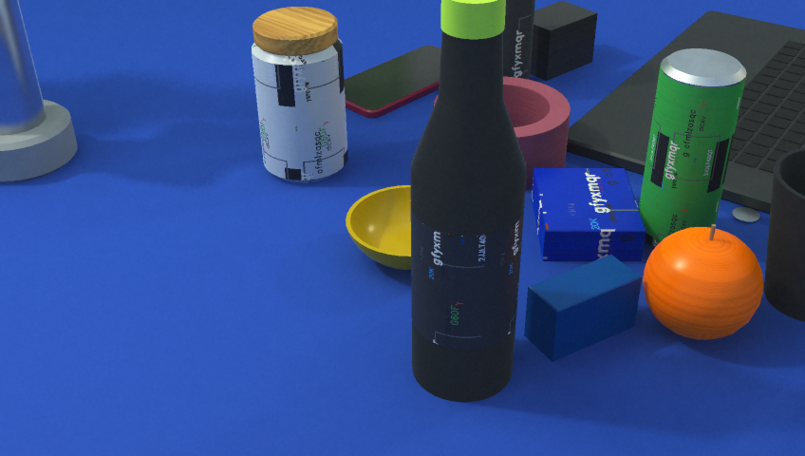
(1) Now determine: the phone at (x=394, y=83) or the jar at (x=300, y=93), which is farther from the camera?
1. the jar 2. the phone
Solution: 2
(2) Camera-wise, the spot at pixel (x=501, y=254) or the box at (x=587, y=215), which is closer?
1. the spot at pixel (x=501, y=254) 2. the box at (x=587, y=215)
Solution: 1
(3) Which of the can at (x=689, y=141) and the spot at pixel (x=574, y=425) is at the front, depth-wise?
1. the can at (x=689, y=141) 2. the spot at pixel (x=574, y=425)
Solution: 2
